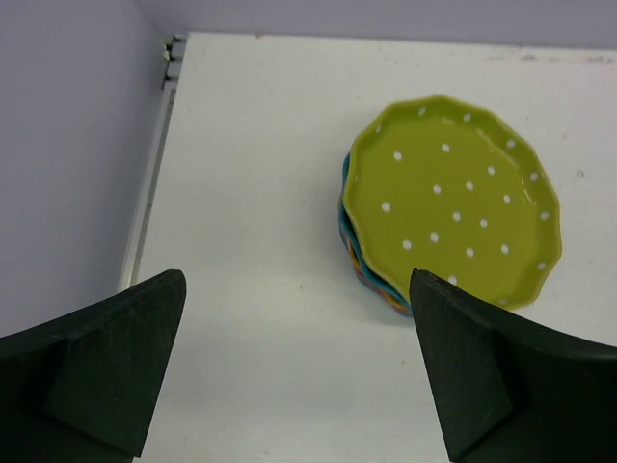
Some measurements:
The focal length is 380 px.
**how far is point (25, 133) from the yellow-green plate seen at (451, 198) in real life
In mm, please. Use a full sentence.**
The actual distance between the yellow-green plate seen at (451, 198) and point (25, 133) is close to 345 millimetres.

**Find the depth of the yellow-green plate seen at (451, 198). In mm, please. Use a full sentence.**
The depth at the yellow-green plate seen at (451, 198) is 308 millimetres.

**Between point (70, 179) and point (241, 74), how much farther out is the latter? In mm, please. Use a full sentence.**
The depth gap between point (70, 179) and the farther point (241, 74) is 102 millimetres.

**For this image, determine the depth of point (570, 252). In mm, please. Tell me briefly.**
The photo places point (570, 252) at a depth of 374 millimetres.

